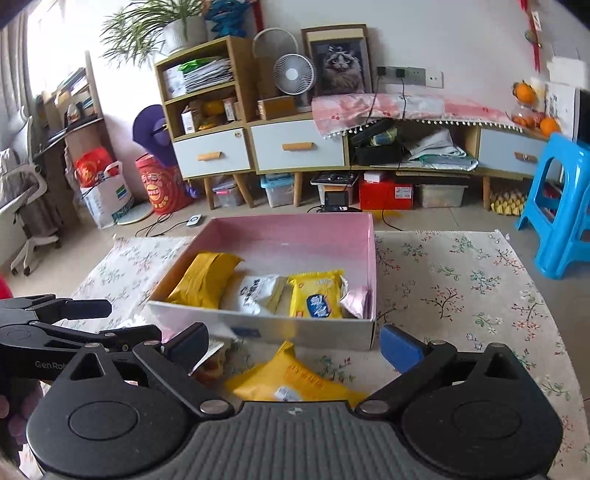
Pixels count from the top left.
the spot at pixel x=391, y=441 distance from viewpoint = 4.3cm.
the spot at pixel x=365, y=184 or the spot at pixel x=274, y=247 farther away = The spot at pixel x=365, y=184.
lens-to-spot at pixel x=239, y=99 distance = 94.0cm.
